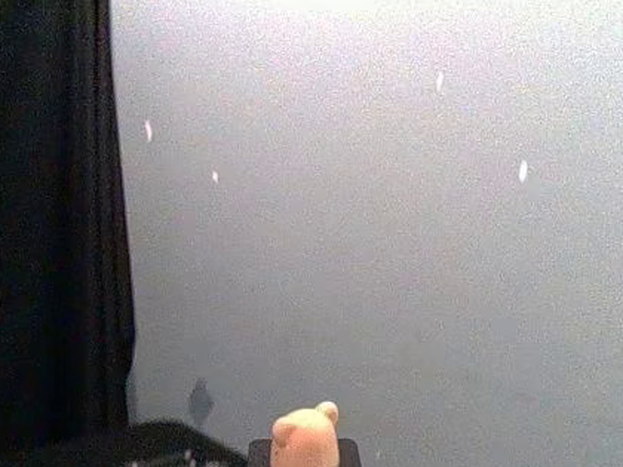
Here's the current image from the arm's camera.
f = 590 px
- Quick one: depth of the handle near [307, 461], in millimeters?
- around 130 mm
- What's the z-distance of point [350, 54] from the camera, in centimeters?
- around 60.4 cm
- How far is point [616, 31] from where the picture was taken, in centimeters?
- around 42.6 cm
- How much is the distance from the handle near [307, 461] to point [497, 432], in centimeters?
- around 41.4 cm
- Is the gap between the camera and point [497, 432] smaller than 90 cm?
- yes
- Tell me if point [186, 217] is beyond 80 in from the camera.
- no
